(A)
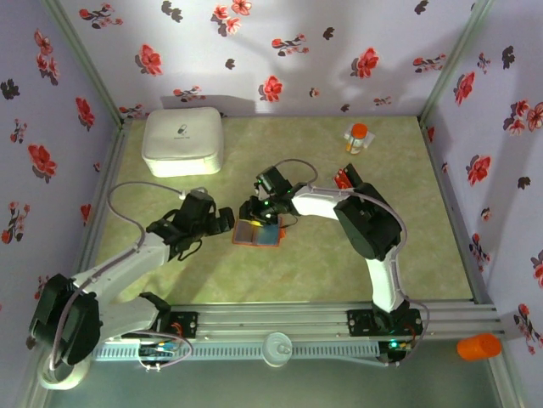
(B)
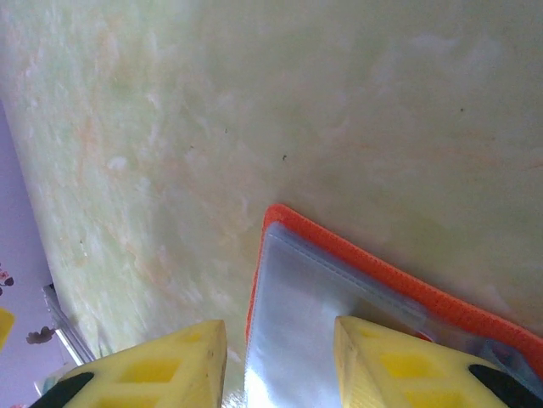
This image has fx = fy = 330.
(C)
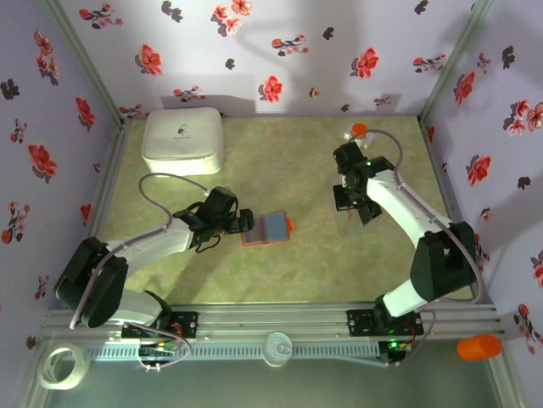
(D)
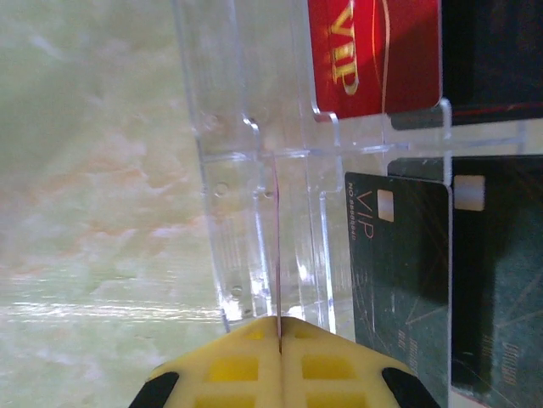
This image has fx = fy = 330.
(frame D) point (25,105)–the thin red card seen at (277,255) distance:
0.152m.
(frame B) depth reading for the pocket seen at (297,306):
0.108m.
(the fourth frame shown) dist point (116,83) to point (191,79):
0.037m.
